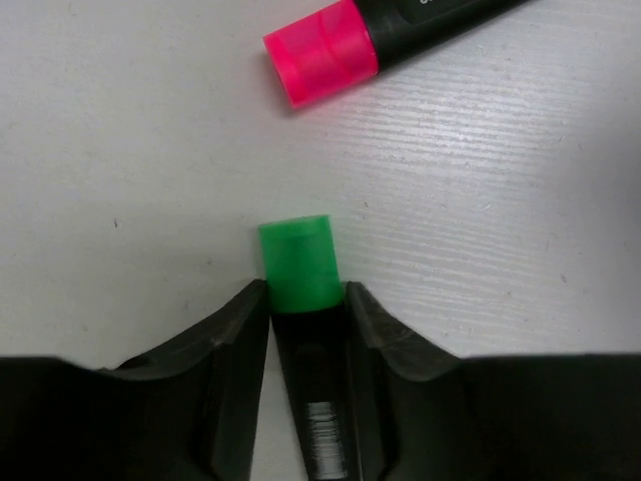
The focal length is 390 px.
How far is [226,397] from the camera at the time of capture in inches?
3.35

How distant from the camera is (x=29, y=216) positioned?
0.154 m

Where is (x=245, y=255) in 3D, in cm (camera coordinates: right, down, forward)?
(-3.0, 0.3, 15.2)

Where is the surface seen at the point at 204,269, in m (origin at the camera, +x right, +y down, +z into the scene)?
(-0.046, 0.009, 0.153)

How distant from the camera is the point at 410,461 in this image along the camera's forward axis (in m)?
0.058

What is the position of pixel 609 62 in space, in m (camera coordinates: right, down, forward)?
(0.104, -0.066, 0.140)

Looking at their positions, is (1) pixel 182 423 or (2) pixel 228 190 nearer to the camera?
(1) pixel 182 423

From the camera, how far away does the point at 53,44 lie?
0.148 metres

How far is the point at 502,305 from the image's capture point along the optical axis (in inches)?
5.92

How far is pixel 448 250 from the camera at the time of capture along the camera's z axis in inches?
5.87

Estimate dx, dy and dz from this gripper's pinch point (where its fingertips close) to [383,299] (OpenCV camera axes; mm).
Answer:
(29, 4, 3)

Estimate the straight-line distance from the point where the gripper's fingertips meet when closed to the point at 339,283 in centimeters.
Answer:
1.5

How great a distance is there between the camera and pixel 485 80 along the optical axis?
0.143m

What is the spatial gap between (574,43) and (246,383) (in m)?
0.161

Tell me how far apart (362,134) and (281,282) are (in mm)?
62

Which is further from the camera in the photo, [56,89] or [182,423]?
[56,89]

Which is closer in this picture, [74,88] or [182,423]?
[182,423]

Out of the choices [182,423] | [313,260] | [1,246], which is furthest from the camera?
[1,246]

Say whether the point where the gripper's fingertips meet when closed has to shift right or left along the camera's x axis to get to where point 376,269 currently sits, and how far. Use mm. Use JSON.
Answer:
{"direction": "right", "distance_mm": 26}

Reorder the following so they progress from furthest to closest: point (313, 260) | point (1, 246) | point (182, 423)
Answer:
point (1, 246)
point (313, 260)
point (182, 423)

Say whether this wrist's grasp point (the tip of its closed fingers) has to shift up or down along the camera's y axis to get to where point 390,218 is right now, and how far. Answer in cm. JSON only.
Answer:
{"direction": "up", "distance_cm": 2.7}

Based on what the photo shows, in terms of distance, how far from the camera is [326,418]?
0.143 m

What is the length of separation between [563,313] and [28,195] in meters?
0.215

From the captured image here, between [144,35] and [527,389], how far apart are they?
6.64 inches

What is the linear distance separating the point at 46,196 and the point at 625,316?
23.1 cm

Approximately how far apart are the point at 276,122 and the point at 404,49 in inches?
2.02

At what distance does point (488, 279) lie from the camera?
5.89 inches
